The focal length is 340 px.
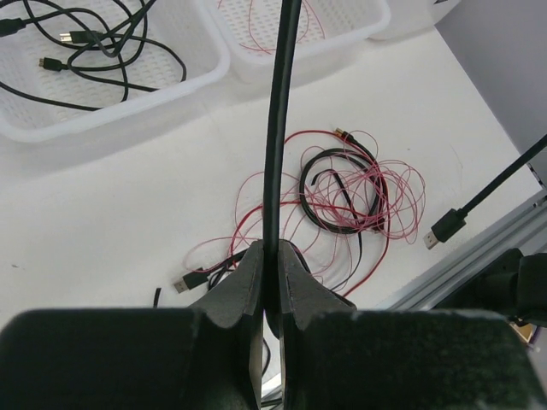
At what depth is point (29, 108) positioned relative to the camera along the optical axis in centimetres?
43.3

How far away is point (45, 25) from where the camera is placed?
0.466 m

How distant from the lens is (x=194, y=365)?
3.7cm

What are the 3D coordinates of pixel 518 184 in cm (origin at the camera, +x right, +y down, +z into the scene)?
(45.1, -4.9, 61.4)

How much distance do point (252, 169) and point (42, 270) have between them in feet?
0.970

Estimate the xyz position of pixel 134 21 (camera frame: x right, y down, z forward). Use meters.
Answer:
(-0.195, -0.261, 0.459)

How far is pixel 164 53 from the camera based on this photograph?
0.501m

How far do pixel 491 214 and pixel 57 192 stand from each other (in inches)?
26.62

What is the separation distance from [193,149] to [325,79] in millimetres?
259

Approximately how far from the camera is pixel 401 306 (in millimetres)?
498

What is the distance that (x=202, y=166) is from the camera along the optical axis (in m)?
0.478

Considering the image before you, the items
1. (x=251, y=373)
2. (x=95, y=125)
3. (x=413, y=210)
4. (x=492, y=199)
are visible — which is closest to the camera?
(x=251, y=373)

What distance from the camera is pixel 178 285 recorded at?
42.7 cm

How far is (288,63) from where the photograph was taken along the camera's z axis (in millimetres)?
122

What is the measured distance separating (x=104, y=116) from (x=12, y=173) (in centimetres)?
16.8

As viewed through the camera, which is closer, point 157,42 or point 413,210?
point 157,42

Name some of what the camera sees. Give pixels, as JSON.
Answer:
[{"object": "cable", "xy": [278, 128]}]

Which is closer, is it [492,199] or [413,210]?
[413,210]
